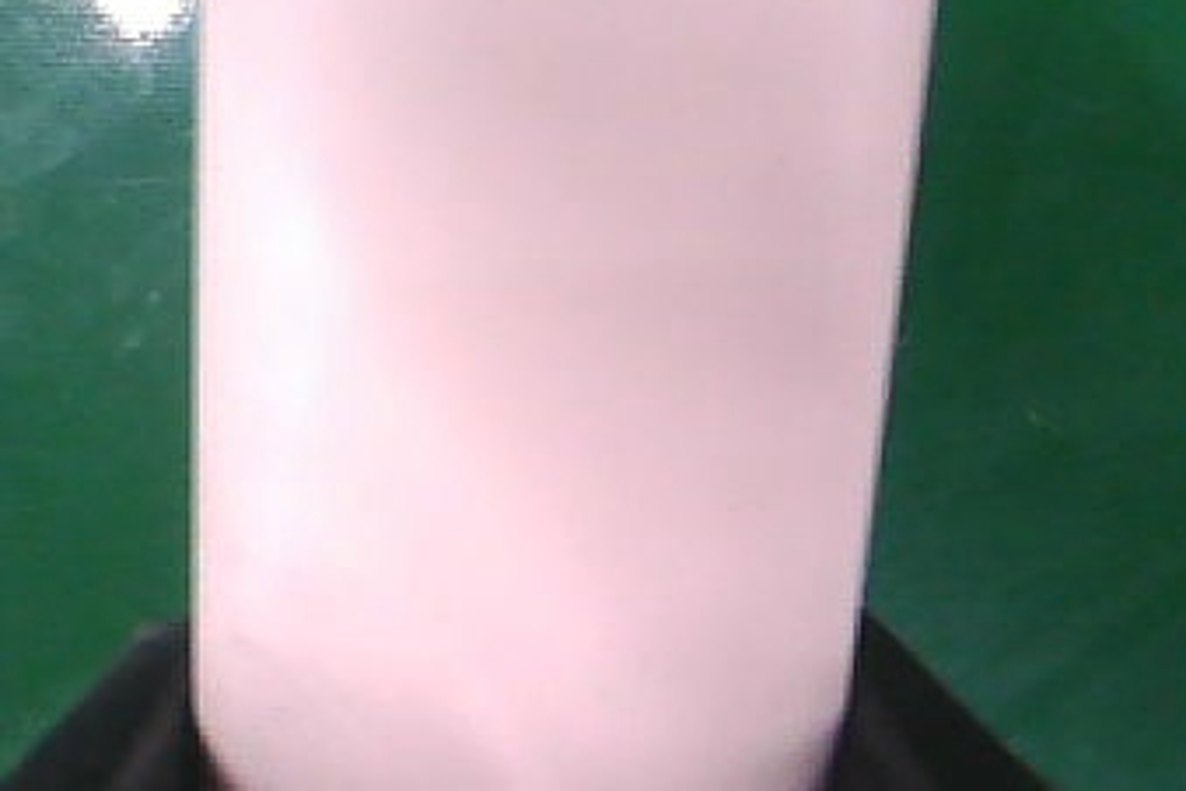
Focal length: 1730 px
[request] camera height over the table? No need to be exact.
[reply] It's 10 inches up.
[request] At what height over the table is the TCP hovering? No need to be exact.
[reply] The tips are 5 inches up.
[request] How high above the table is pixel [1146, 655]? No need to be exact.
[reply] It's 0 inches up.
